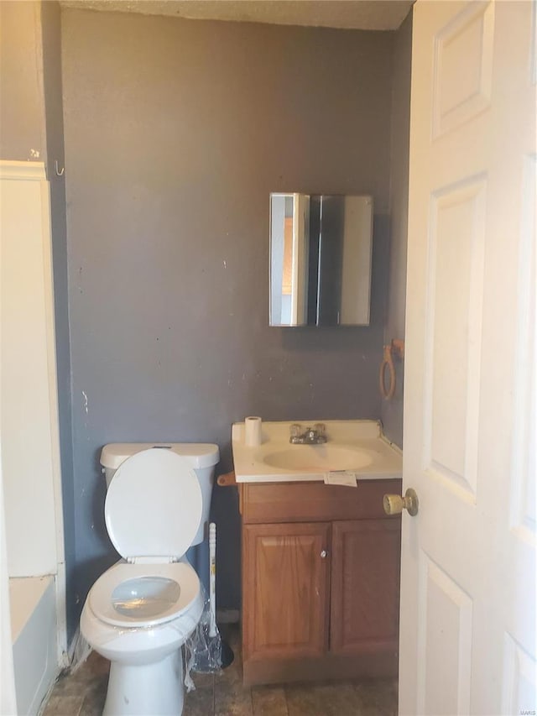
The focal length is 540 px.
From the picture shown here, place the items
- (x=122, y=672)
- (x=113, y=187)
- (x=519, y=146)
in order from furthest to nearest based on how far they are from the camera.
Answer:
(x=113, y=187) > (x=122, y=672) > (x=519, y=146)

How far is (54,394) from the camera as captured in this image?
201 centimetres

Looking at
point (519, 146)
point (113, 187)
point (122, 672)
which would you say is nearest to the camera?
point (519, 146)

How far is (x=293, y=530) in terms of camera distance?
190cm

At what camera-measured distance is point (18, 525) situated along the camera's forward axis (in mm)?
2033

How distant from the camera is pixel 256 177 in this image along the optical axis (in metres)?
2.21

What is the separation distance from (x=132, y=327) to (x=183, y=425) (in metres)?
0.46

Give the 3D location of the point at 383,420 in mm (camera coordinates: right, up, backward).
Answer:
(496, -267, -2316)

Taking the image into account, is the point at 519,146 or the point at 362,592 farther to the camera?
the point at 362,592

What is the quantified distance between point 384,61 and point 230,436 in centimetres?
167

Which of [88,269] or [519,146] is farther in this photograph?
[88,269]

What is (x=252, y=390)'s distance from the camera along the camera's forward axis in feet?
7.54

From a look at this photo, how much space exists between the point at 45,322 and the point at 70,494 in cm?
72

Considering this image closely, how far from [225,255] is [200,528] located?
3.63 ft

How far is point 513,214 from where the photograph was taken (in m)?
0.85

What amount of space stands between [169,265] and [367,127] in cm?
99

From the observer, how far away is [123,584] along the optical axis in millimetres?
1928

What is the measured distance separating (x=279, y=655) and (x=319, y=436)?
83 cm

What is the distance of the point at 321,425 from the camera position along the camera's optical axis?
2279 mm

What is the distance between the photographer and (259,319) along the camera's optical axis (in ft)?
7.45

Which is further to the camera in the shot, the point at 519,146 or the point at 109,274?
the point at 109,274

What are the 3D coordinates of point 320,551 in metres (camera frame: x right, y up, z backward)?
(0.18, -0.69, -1.92)

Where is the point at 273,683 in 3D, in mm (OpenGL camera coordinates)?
(17, -1205, -1992)
